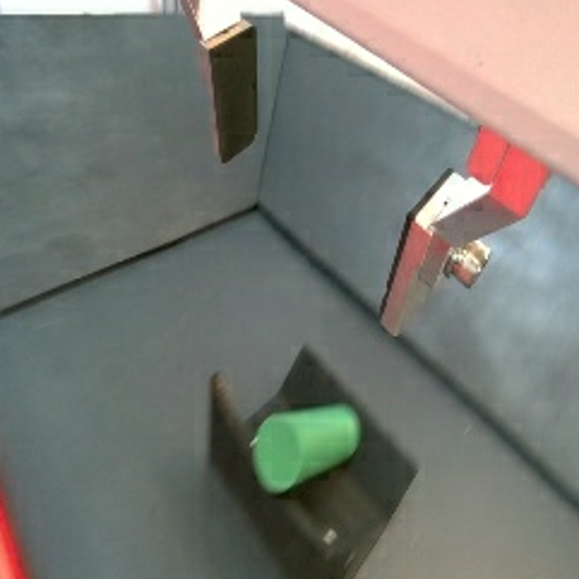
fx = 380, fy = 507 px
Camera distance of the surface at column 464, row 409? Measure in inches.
approx. 14.7 inches

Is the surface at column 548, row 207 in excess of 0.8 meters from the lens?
no

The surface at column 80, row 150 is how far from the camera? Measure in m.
approx. 0.392 meters

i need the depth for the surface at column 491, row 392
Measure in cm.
approx. 36.5 centimeters

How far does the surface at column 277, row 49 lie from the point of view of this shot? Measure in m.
approx. 0.569 meters

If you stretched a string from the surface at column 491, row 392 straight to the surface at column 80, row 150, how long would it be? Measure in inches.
approx. 18.0 inches

